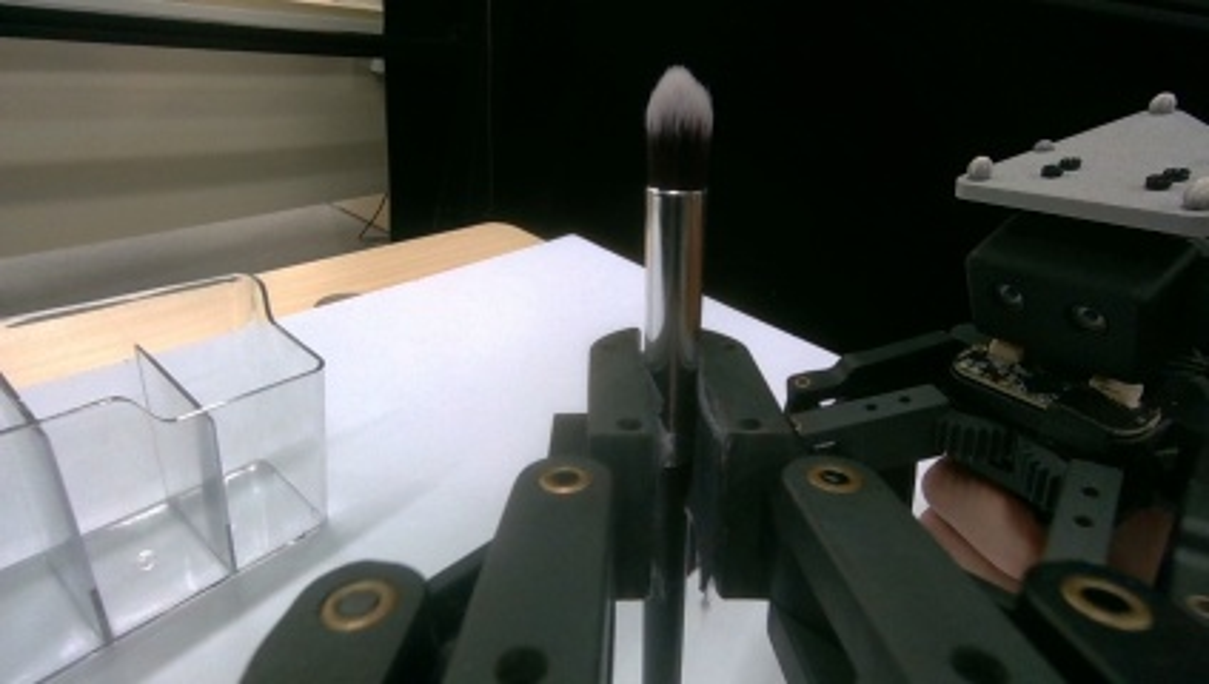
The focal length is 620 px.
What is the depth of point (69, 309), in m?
0.211
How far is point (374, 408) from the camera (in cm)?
35.1
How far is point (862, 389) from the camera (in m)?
0.193
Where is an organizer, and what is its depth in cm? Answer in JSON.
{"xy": [166, 440], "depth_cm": 19.6}
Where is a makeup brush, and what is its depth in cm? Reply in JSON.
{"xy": [674, 351], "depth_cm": 9.3}
